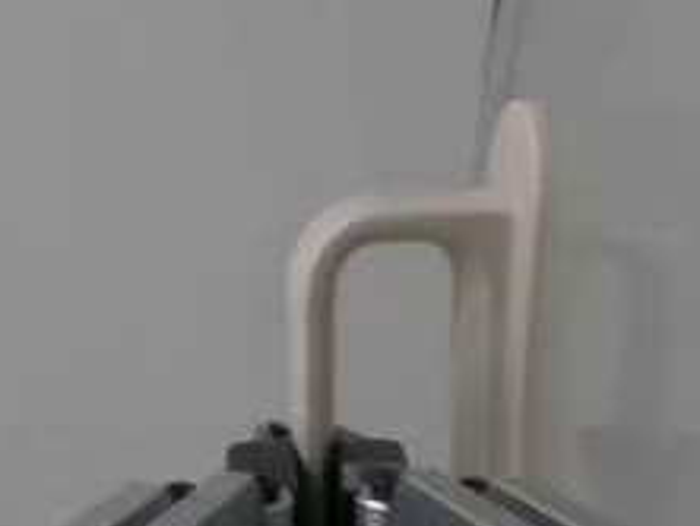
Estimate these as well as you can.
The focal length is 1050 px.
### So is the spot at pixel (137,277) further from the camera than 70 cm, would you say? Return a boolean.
False

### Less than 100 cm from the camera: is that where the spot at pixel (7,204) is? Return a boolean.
True

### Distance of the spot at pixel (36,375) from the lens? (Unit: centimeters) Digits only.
55

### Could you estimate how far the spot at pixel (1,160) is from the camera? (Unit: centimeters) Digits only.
52

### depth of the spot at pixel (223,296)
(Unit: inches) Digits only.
21

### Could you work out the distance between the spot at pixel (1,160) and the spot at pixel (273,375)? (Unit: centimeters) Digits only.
18

